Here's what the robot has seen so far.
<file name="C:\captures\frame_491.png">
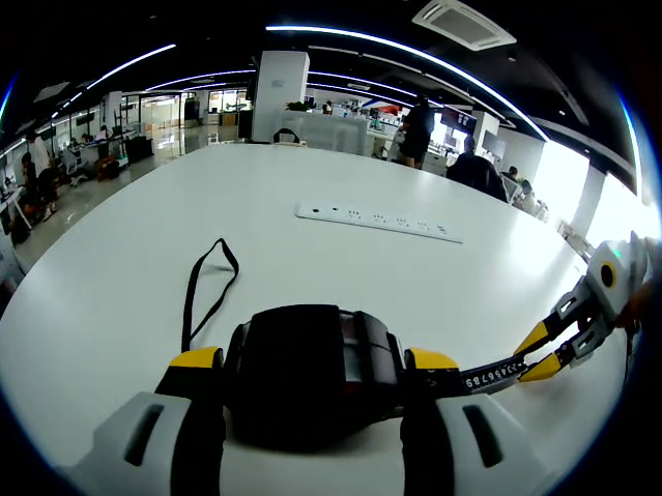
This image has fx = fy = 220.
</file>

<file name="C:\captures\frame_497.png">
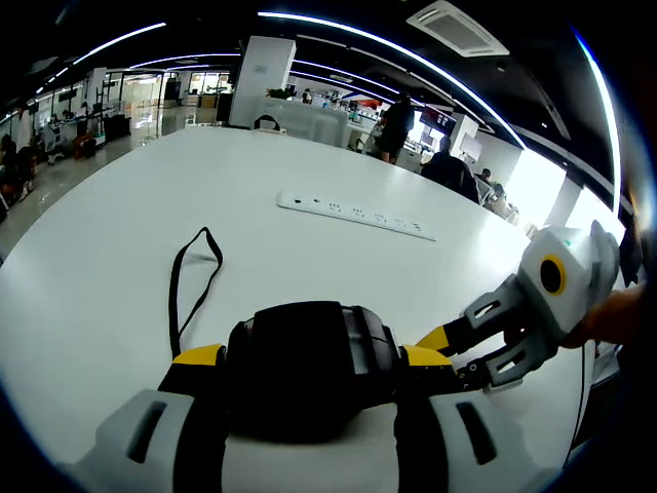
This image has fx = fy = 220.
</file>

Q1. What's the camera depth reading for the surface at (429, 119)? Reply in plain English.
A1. Relative to the camera, the surface at (429, 119) sits at a depth of 8.7 feet.

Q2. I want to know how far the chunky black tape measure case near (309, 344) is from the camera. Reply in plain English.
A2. The chunky black tape measure case near (309, 344) sits 0.2 feet from the camera.

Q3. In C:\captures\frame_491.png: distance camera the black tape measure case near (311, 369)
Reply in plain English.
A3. The black tape measure case near (311, 369) has a depth from the camera of 0.2 feet.

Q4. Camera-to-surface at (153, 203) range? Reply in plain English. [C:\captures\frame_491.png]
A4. In camera coordinates, the surface at (153, 203) has a depth of 0.9 feet.

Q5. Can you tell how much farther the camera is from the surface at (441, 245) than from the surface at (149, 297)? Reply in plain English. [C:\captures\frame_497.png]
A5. The distance from the camera to the surface at (441, 245) minus the distance to the surface at (149, 297) comes out to 0.7 feet.

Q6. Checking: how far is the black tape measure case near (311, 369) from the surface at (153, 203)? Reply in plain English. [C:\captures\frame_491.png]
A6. The distance separating the black tape measure case near (311, 369) and the surface at (153, 203) is roughly 1.3 feet.

